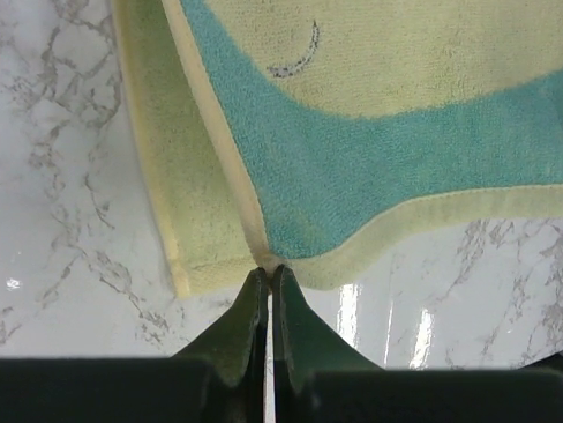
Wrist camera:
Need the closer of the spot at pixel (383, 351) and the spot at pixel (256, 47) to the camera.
Between the spot at pixel (383, 351) and the spot at pixel (256, 47), the one more in the foreground is the spot at pixel (256, 47).
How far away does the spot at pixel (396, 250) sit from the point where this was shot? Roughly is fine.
The spot at pixel (396, 250) lies at roughly 25 centimeters from the camera.
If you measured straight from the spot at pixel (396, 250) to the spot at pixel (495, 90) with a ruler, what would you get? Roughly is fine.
Measured point to point, the spot at pixel (396, 250) and the spot at pixel (495, 90) are 9 centimeters apart.
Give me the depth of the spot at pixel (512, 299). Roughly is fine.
The depth of the spot at pixel (512, 299) is 32 centimeters.
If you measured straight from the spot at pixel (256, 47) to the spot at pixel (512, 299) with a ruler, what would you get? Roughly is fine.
The actual distance between the spot at pixel (256, 47) and the spot at pixel (512, 299) is close to 26 centimeters.
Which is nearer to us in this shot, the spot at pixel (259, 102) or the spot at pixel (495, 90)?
Measured from the camera, the closer of the spot at pixel (259, 102) and the spot at pixel (495, 90) is the spot at pixel (259, 102).
